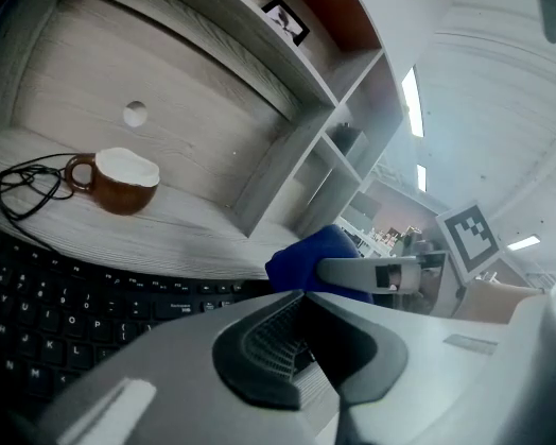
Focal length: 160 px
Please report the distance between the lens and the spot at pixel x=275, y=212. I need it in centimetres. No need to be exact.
54 cm
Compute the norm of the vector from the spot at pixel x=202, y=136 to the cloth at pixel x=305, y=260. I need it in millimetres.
334 mm
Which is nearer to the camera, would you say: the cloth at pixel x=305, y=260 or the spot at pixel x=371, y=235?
The cloth at pixel x=305, y=260
